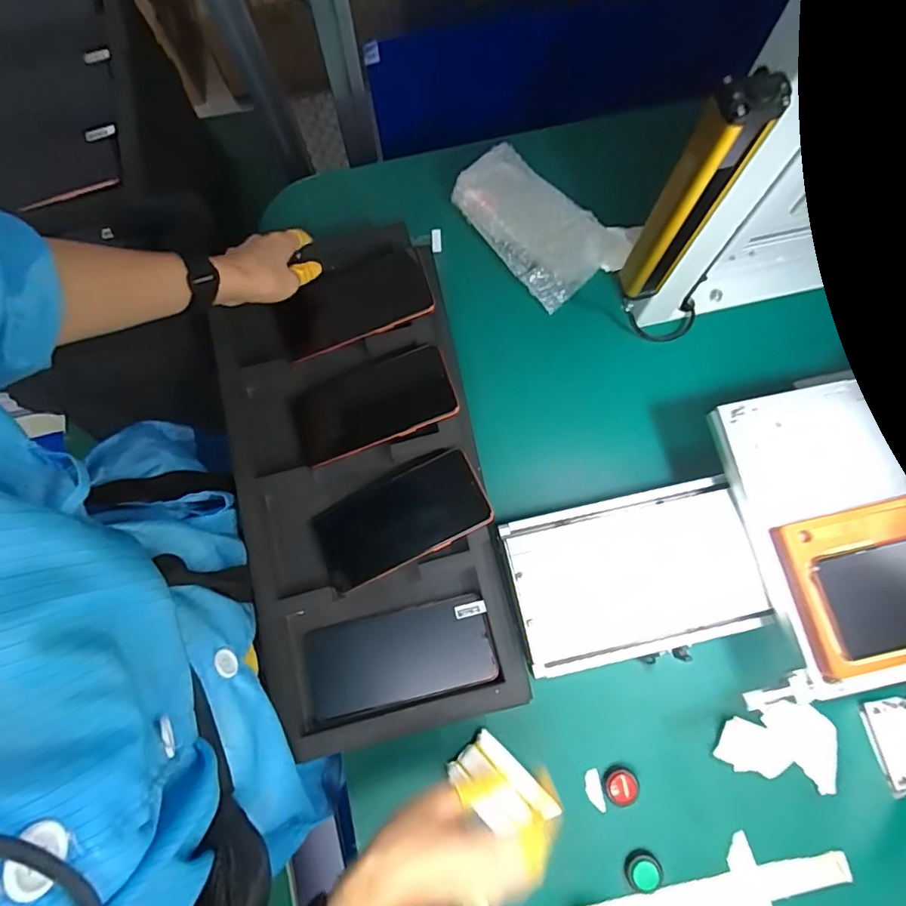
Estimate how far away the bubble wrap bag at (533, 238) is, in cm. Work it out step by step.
Edge pixels: (495, 145), (612, 272)
True span: about 19.6 cm
Span in pixels = sqrt((612 - 495)^2 + (272 - 145)^2) = 173 px
Focal length: about 540 px
Distance from the camera = focal length * true span / span in pixels = 540 * 19.6 / 173 = 61.2 cm
